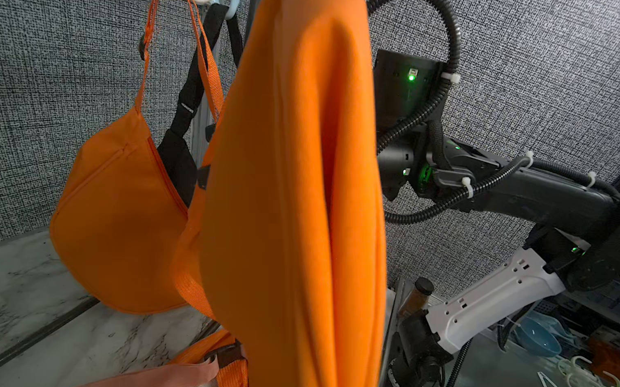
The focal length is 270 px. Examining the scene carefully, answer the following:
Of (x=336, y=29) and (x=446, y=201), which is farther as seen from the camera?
(x=446, y=201)

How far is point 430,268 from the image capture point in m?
0.730

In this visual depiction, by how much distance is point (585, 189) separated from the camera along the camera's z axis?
11.76 inches

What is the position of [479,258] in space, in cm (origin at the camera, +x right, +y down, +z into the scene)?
(43.8, 15.8, 66.4)

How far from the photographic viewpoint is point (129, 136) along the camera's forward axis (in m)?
0.334

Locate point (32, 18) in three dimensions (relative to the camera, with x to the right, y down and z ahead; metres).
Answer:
(-0.437, -0.258, 0.490)

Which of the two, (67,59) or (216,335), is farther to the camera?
(67,59)

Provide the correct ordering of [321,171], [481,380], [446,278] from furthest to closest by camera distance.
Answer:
[446,278] → [481,380] → [321,171]

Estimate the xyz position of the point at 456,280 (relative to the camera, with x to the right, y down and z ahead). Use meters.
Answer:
(0.401, 0.223, 0.708)

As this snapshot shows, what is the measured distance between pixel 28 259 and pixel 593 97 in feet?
3.489

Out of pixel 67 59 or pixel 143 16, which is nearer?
pixel 67 59

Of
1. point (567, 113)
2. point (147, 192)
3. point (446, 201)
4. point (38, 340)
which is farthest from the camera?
point (567, 113)

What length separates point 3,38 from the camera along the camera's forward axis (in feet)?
1.543

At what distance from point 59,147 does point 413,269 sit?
85.8 centimetres

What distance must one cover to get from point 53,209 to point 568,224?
35.10 inches

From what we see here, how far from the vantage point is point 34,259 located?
50.8 cm

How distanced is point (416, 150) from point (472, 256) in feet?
1.794

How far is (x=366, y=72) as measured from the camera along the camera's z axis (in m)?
0.070

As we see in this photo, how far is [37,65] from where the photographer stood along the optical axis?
514mm

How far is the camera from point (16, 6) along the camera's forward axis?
1.543ft

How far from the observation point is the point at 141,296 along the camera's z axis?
1.337ft

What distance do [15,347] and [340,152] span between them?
559 mm

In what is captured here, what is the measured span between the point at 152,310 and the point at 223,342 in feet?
0.383
